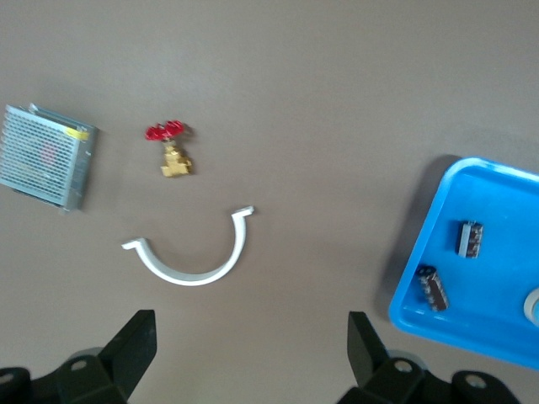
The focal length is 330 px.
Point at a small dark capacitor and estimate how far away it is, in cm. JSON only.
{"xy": [470, 235], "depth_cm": 43.9}
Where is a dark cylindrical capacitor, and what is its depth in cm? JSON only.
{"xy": [427, 273], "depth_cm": 46.1}
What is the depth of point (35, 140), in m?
0.44
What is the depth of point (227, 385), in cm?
55.0
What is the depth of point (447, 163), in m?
0.45
